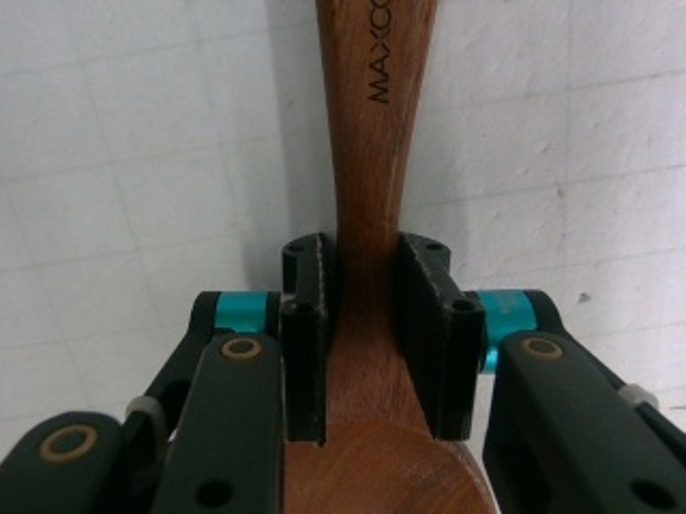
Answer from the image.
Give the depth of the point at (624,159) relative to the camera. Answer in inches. In camera coordinates, the point at (624,159) has a depth of 4.1 in.
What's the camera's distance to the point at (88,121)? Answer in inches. The point at (88,121) has a depth from the camera of 3.6 in.
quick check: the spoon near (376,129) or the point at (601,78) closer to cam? Comparing the spoon near (376,129) with the point at (601,78), the nearer to the camera is the spoon near (376,129).
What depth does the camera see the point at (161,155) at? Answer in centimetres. From the viewpoint of this photo, the point at (161,155) is 9.5 cm away.
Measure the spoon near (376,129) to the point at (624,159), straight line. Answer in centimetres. A straight line from the spoon near (376,129) to the point at (624,159) would be 6.2 cm long.
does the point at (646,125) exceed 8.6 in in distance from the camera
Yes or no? no
